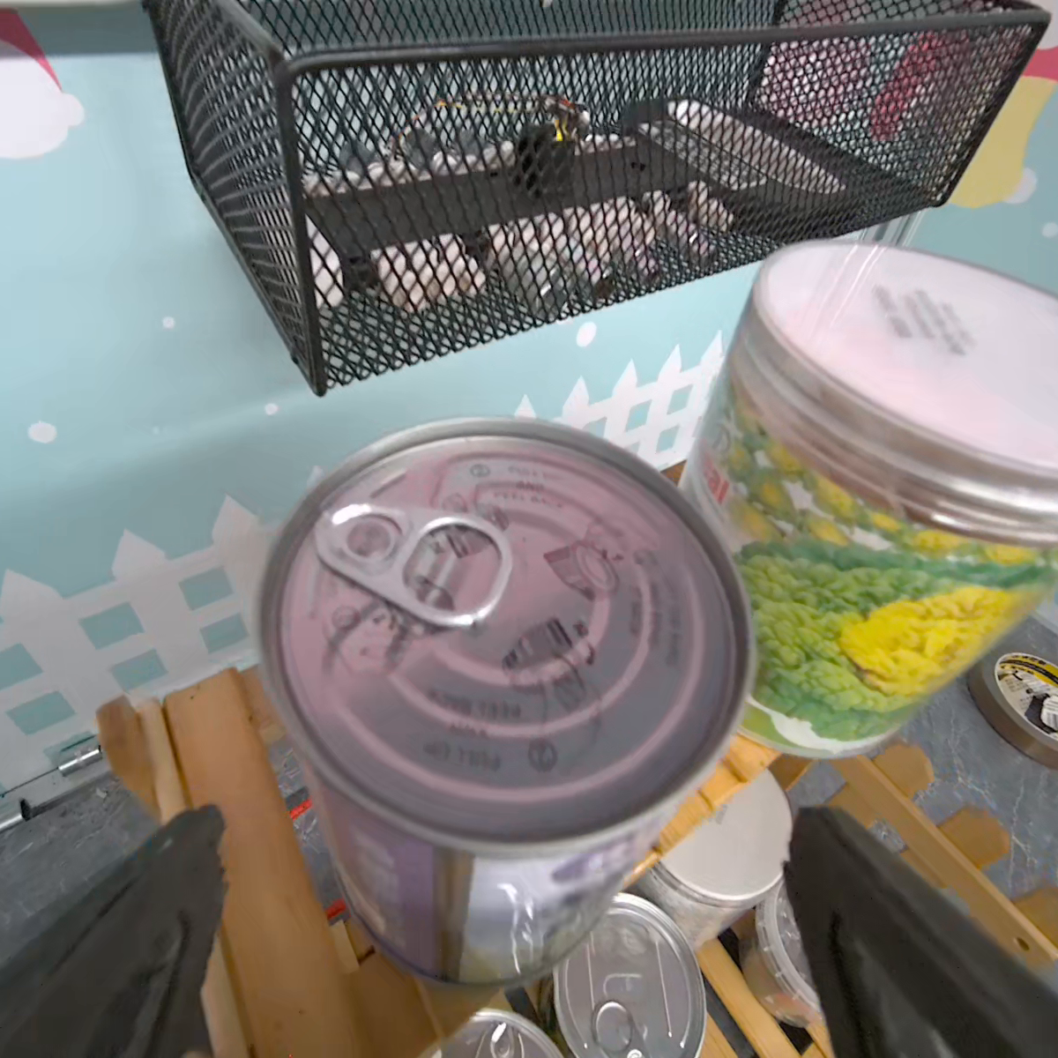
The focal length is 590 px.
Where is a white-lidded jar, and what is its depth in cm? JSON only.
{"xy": [945, 431], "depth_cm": 9.9}
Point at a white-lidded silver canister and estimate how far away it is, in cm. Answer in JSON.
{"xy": [711, 879], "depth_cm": 28.6}
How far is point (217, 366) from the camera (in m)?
0.334
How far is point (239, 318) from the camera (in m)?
0.325
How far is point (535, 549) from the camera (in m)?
0.095
